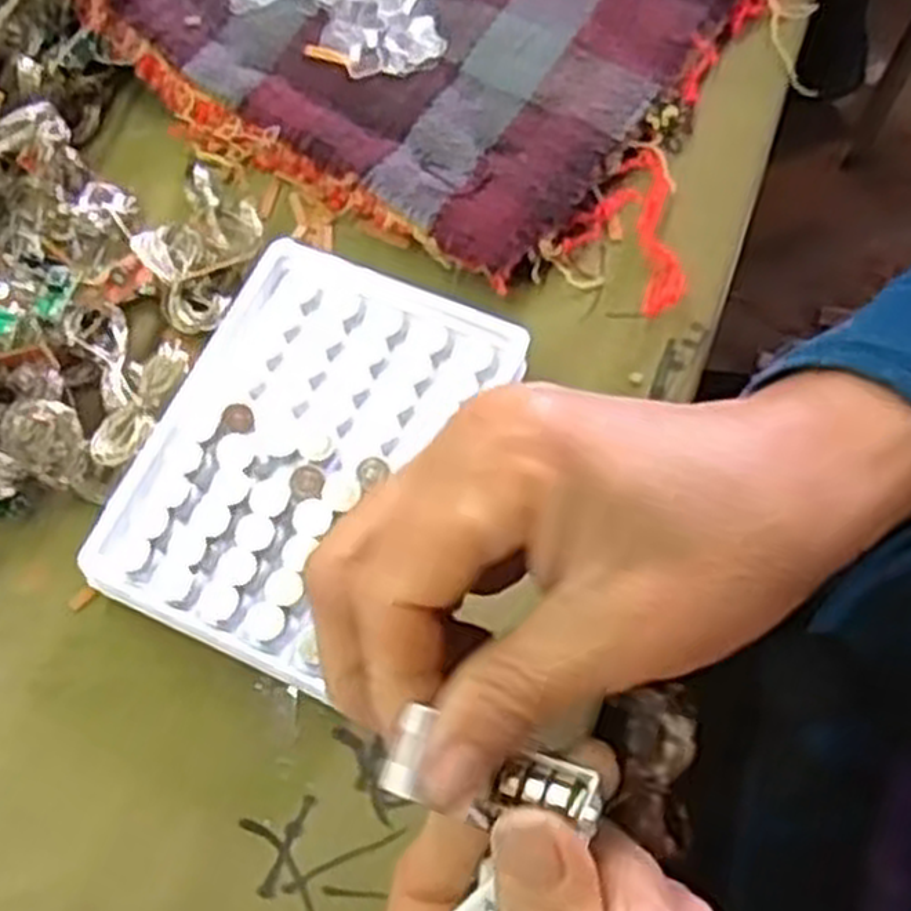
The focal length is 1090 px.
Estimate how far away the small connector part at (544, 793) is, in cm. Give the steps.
Edge pixels: (491, 784), (605, 802)
Physical span ≈ 2.5 cm
Span in pixels = √((605 − 491)² + (802 − 784)²) = 115 px
Distance from the camera = focal length × physical span / span in pixels = 1090 × 2.5 / 115 = 23.7 cm
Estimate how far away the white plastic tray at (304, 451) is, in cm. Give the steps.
Edge pixels: (410, 283), (192, 637)
Physical span ≈ 13.1 cm
Span in pixels = √((410 − 192)² + (637 − 283)²) = 416 px
Distance from the camera = focal length × physical span / span in pixels = 1090 × 13.1 / 416 = 34.3 cm
